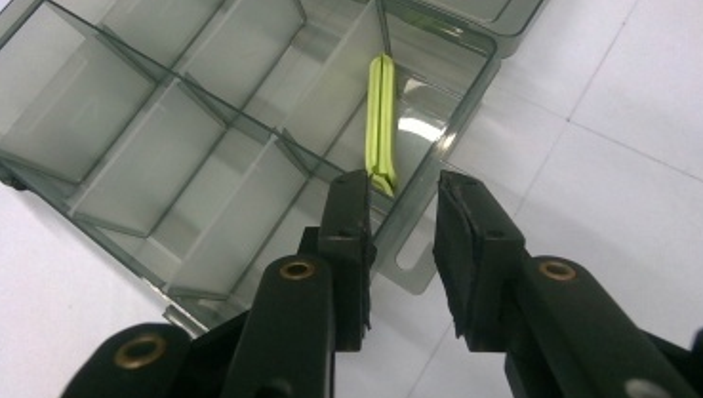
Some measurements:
When the spot at [401, 99] and the box wall seen at [463, 109] are compared by camera distance, the farther is the spot at [401, 99].
When the spot at [385, 324] and the spot at [21, 79] are compared by camera distance, the farther is the spot at [21, 79].
When the spot at [488, 391] and the spot at [475, 134] are compared by camera distance, the farther is the spot at [475, 134].
The depth of the spot at [63, 210] is 5.9 in.
The camera sees the spot at [210, 288] at a depth of 6.2 in.
Going straight from the box wall seen at [463, 109] to the spot at [21, 79] covers 8.0 in.
Measured in 3D, the distance from the spot at [63, 210] to the spot at [210, 288] is 2.3 in.
The distance separating the spot at [401, 99] and the spot at [488, 391] is roughly 4.7 in.
